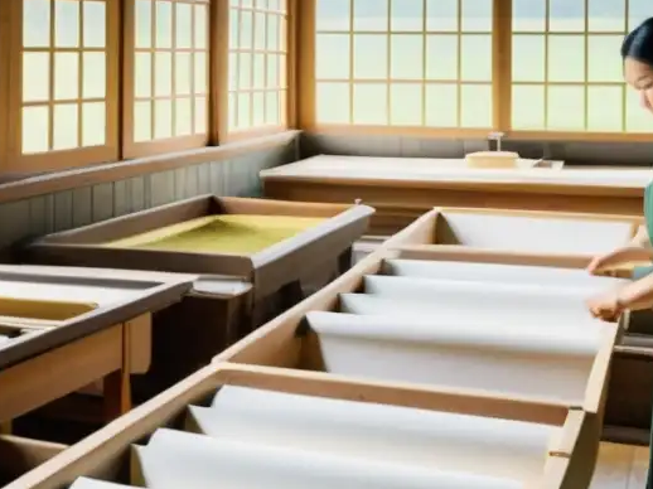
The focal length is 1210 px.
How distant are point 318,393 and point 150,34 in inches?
143

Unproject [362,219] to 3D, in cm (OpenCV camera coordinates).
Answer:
(15, -11, 524)

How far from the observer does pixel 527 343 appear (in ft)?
8.38

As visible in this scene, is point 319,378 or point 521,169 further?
point 521,169

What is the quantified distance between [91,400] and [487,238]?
1.47 meters

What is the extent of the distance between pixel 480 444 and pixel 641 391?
2911 millimetres

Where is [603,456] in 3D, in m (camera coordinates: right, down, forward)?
(0.98, 0.75, 4.37)

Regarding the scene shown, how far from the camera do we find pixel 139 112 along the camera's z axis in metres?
5.44

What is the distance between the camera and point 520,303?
2.95 m

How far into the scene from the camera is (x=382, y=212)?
646cm

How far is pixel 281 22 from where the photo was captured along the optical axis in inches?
288

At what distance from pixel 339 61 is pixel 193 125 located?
6415 millimetres

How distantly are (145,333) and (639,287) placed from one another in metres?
1.32

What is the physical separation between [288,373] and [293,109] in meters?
5.35

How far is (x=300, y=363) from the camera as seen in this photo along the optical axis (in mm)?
2664

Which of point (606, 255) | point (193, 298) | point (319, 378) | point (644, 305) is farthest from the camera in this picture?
point (193, 298)

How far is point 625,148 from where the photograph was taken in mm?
7035

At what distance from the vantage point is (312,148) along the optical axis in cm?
745

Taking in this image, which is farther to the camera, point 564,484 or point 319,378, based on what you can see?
point 319,378

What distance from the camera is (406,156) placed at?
727cm

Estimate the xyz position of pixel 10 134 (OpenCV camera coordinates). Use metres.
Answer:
(-1.13, -0.40, 4.31)

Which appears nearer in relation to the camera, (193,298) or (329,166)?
(193,298)

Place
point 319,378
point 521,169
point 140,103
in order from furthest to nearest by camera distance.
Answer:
point 521,169, point 140,103, point 319,378
